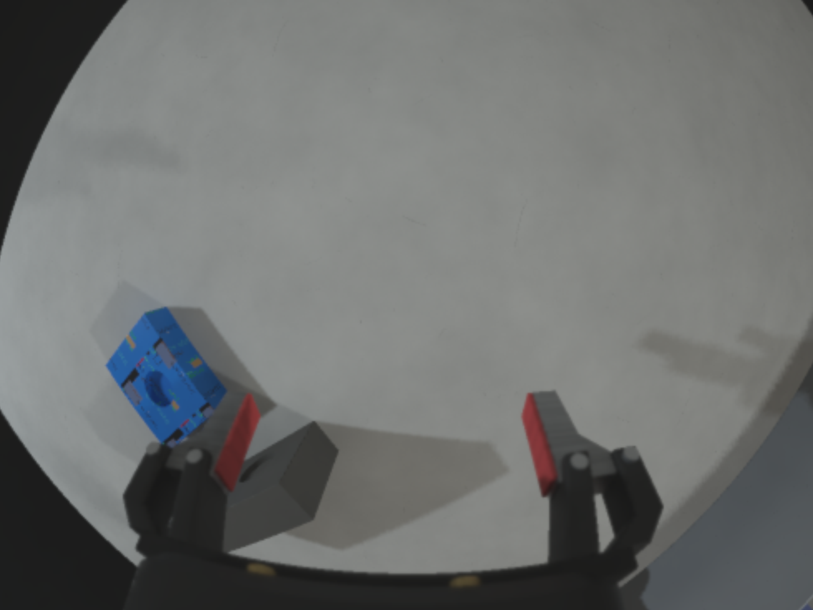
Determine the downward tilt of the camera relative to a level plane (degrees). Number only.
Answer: 81
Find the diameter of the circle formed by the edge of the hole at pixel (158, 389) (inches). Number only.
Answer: 1
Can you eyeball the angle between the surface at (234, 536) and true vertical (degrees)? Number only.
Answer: 90
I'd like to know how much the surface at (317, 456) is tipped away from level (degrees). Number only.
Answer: 90
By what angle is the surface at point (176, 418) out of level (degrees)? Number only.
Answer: 0
